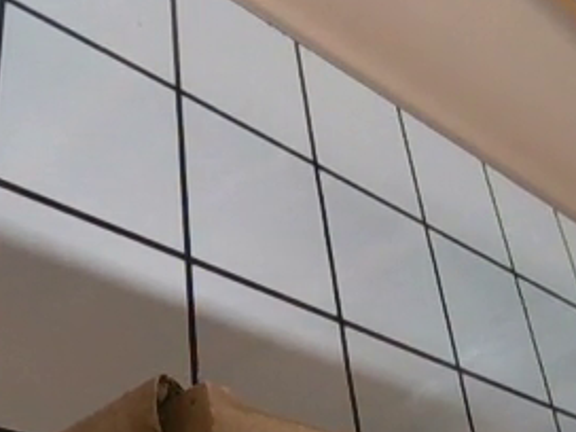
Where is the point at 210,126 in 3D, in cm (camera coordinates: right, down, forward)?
(-4.0, -4.5, 43.1)

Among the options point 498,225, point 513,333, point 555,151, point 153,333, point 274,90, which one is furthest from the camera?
point 555,151

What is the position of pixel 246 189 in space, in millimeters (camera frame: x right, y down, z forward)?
(-22, -13, 426)

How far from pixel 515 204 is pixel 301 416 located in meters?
0.357

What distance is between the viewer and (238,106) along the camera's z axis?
1.500ft

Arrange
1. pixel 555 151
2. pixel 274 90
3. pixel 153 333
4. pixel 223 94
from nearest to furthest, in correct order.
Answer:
pixel 153 333 < pixel 223 94 < pixel 274 90 < pixel 555 151

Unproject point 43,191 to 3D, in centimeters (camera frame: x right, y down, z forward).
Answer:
(-9.6, -1.0, 32.3)

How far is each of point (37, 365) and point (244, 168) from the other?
183 millimetres

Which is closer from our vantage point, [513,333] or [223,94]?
[223,94]

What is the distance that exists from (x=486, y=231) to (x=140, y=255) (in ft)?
1.077

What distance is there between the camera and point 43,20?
0.375 meters

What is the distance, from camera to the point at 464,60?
63.6cm

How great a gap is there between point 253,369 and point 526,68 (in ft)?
1.253

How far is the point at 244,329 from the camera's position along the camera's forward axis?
1.222 feet

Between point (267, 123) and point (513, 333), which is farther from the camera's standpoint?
point (513, 333)

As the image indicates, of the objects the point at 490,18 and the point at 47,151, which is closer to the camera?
the point at 47,151

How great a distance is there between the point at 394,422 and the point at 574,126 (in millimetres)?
378

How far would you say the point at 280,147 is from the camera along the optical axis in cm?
46.9

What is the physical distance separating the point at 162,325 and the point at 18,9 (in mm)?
154

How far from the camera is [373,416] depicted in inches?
16.19

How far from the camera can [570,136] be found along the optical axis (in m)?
0.723

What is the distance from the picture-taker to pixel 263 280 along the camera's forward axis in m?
0.399

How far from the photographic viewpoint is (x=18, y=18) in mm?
362
